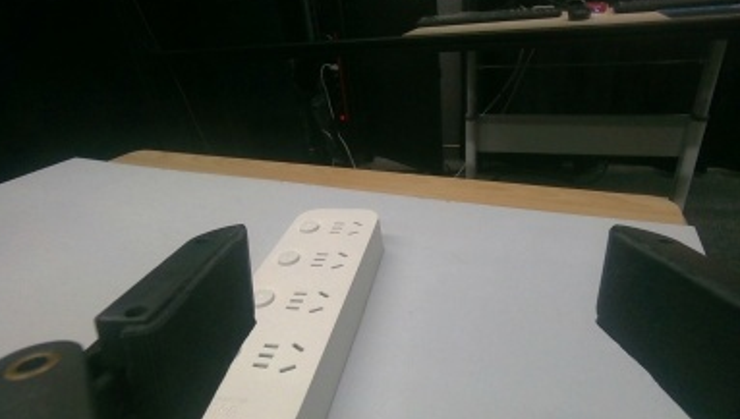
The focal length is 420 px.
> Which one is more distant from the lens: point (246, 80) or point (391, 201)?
point (246, 80)
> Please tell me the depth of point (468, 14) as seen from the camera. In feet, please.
4.5 ft
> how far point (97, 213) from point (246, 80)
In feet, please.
4.2 ft
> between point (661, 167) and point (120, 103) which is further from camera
point (661, 167)
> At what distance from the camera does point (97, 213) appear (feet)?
1.6 ft
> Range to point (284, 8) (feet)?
5.5 ft
